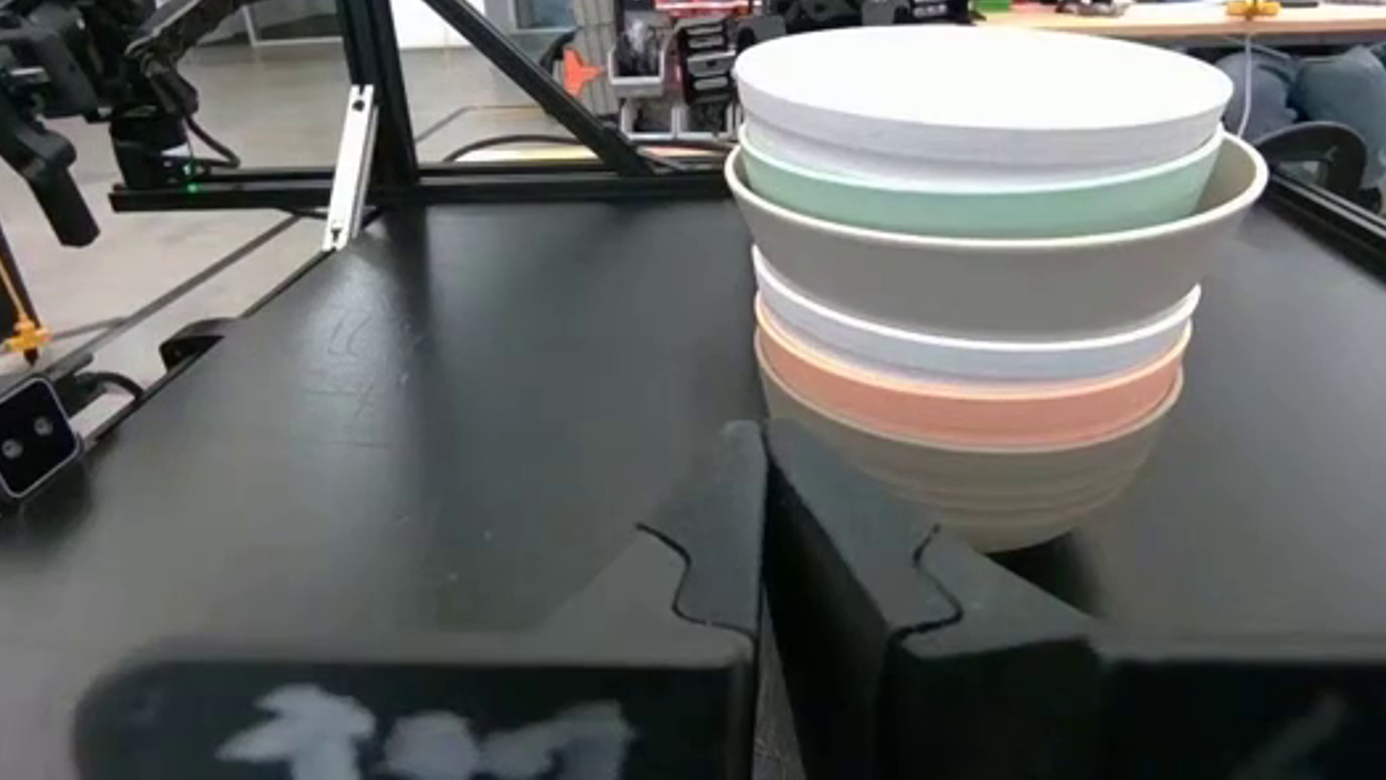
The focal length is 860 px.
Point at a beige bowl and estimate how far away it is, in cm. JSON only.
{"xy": [1001, 289], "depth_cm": 23.3}
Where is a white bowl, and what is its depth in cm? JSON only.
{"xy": [961, 128], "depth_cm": 21.8}
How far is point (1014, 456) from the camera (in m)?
0.26
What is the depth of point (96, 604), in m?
0.33
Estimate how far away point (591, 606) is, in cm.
6.2
